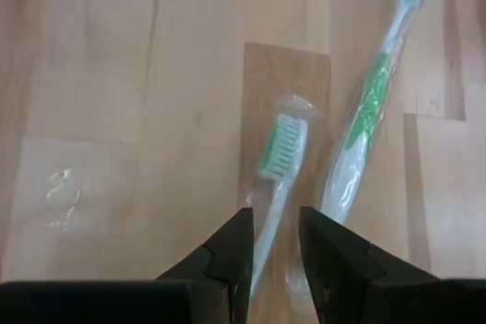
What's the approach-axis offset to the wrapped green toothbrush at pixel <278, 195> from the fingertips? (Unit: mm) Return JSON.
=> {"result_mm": 27}
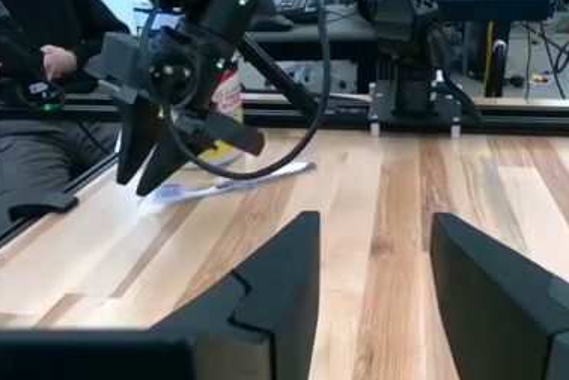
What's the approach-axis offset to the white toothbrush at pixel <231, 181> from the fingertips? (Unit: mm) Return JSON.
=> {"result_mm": 389}
